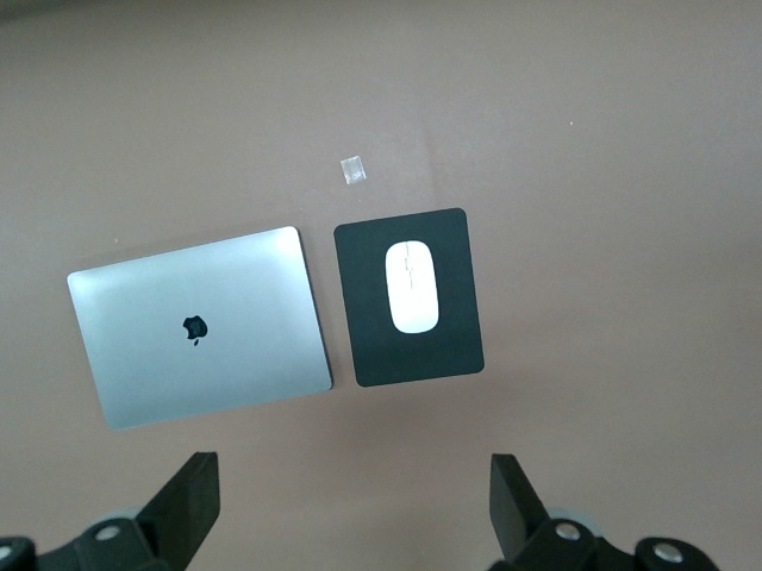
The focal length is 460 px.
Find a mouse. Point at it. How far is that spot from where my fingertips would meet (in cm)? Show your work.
Where the fingertips would meet: at (355, 465), depth ≈ 16.4 cm
Mouse: at (411, 278), depth ≈ 57.0 cm
Ahead = object depth - fingertip depth = 57.0 - 16.4 = 40.6 cm
Right of the fingertips ≈ 4.3 cm
Down from the fingertips ≈ -7.7 cm
Straight-line distance = sqrt(ahead^2 + right^2 + down^2) = sqrt(40.6^2 + 4.3^2 + (-7.7)^2) = 41.5 cm
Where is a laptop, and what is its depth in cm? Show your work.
Pixel: (207, 327)
Edge pixels: (87, 355), (315, 306)
Apparent size = sqrt((315 - 87)^2 + (355 - 306)^2) = 233 px
Real size ≈ 30.6 cm
Distance from the camera = focal length * real size / apparent size = 460 * 30.6 / 233 = 60.4 cm
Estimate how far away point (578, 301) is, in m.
0.566
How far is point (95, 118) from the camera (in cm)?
56.5
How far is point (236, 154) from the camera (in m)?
0.563
